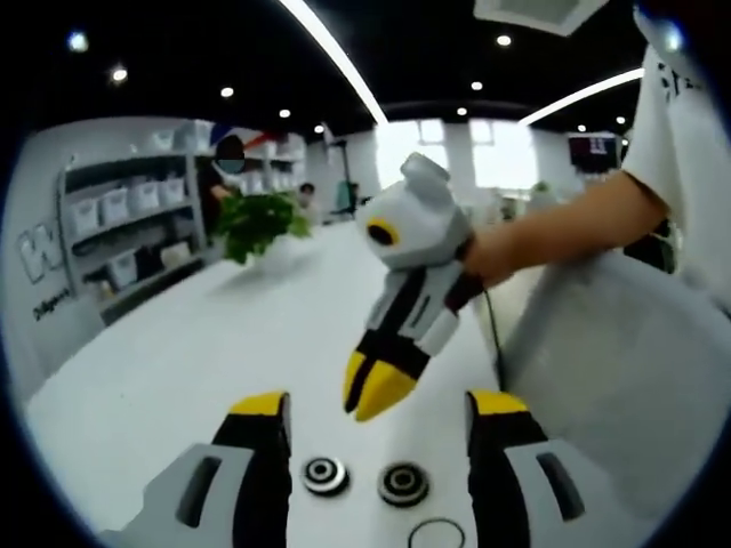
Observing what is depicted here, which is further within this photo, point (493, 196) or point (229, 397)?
point (493, 196)

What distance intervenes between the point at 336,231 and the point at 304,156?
3.811 meters

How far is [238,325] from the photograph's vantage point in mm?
470

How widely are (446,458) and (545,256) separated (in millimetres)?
221

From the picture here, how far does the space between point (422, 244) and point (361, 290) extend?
0.423 meters

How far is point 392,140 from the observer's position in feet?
15.341

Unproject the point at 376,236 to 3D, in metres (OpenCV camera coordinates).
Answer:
(0.003, -0.034, 0.182)

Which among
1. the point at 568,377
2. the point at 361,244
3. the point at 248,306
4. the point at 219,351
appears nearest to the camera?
the point at 568,377

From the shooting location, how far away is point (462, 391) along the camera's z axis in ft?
0.846

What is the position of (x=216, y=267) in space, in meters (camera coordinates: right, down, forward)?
(-0.775, -0.067, 1.036)

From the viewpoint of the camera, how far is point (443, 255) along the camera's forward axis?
0.169 metres

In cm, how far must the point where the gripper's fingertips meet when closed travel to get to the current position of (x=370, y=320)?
9.5

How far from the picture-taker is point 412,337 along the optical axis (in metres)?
0.156

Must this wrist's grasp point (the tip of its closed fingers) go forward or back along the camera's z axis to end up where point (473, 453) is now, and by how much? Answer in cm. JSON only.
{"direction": "back", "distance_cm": 4.4}

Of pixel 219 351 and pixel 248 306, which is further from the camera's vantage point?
pixel 248 306

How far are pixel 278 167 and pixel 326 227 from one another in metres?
2.704

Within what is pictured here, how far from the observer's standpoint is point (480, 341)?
34.1cm

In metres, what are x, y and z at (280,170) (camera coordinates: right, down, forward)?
(-1.570, -1.894, 3.661)

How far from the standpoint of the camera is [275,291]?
63.8 cm

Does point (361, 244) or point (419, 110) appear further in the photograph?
point (419, 110)

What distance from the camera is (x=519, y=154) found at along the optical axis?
13.490 ft

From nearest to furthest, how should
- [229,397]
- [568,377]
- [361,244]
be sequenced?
[568,377] → [229,397] → [361,244]

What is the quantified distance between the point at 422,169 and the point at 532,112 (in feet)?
18.381

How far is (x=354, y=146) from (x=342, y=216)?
3810mm

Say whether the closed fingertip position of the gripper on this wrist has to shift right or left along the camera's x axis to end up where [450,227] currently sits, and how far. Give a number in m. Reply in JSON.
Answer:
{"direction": "right", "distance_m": 0.051}

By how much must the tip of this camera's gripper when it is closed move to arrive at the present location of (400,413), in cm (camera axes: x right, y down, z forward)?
(2.8, 8.9, 12.6)

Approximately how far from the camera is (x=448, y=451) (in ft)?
0.608
